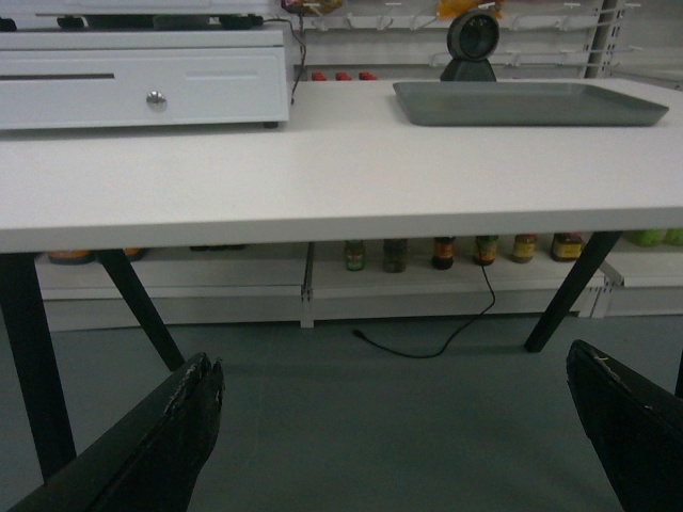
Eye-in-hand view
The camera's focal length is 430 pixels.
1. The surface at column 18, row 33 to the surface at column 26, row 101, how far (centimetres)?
About 7 cm
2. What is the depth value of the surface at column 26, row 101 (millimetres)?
About 470 mm
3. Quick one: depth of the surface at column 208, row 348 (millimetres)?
About 1261 mm
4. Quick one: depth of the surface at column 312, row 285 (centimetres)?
About 126 cm
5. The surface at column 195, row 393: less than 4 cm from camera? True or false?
False
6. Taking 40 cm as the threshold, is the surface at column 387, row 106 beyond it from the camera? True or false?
True
